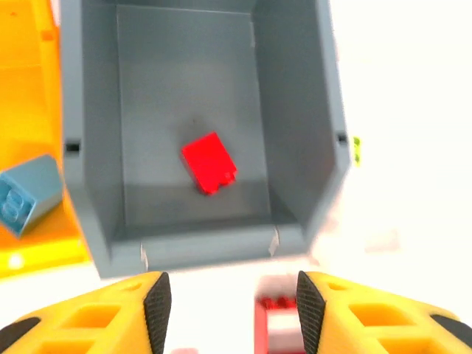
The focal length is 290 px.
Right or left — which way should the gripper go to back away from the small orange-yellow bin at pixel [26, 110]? right
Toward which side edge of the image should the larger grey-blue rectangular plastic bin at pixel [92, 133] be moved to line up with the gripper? right
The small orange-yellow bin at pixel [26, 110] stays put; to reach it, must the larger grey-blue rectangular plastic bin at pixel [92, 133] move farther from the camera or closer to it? farther
